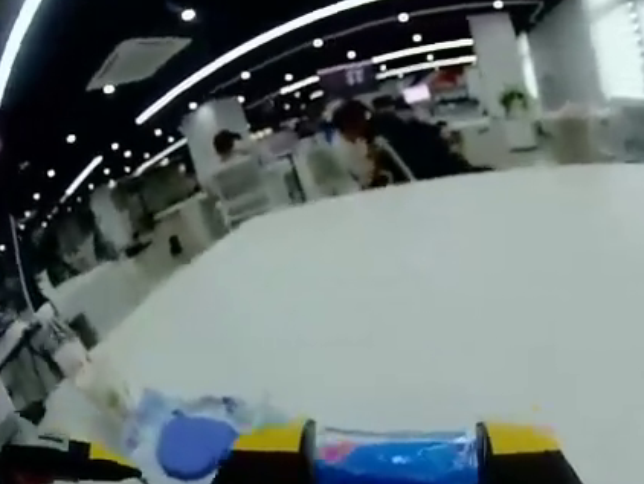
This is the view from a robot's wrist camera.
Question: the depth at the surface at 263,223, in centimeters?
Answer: Close to 109.2 cm.

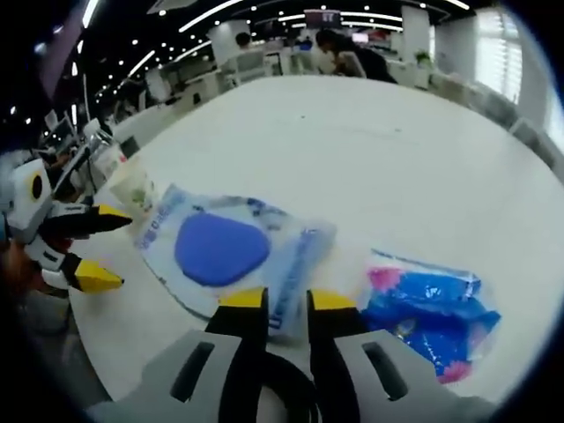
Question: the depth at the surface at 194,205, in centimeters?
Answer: Close to 21.2 cm.

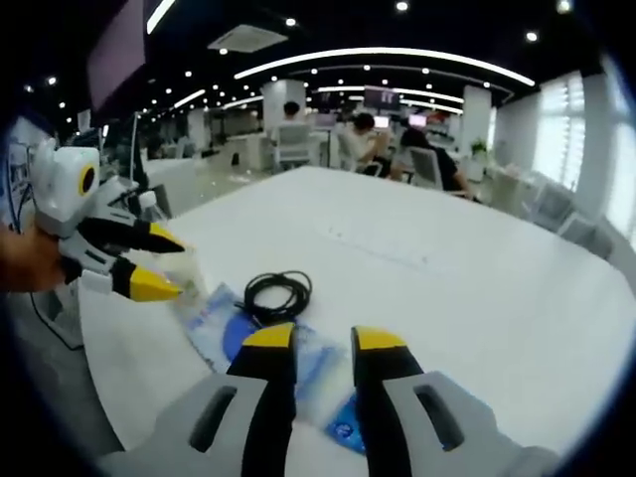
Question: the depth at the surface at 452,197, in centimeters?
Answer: Close to 80.3 cm.

